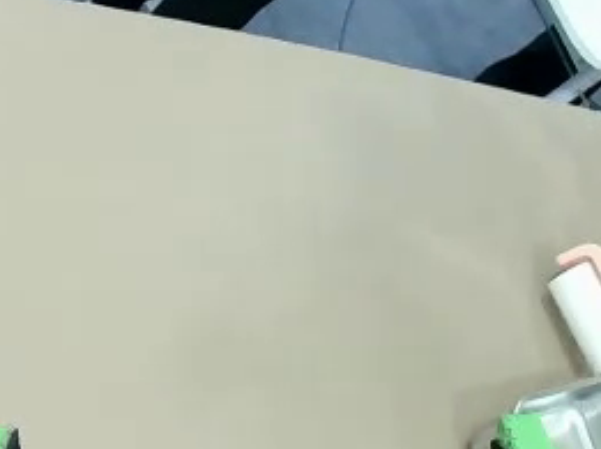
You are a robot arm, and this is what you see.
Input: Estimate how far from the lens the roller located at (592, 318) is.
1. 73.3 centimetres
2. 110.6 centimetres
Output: 1
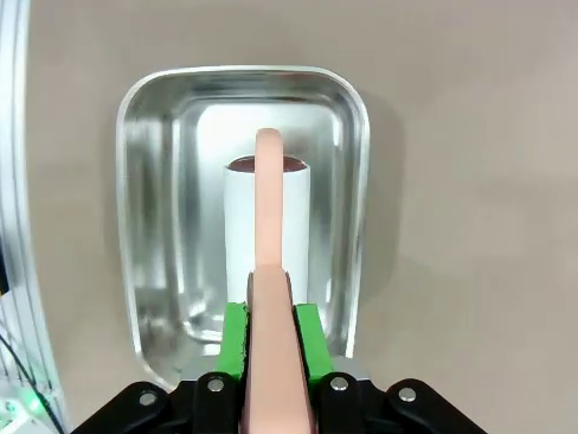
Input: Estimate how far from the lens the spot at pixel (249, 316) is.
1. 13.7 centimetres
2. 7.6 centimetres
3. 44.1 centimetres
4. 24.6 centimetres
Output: 1
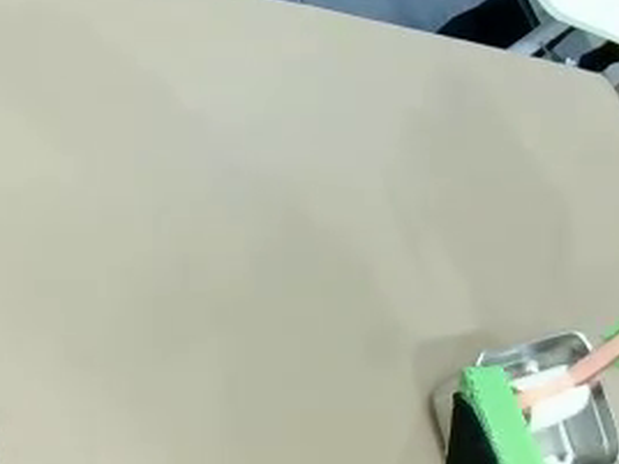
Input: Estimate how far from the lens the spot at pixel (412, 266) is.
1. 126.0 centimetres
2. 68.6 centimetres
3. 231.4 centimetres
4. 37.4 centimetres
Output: 2
